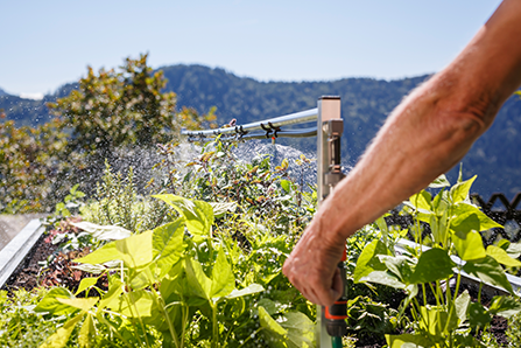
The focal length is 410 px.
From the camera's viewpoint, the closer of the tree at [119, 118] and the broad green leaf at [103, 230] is the broad green leaf.
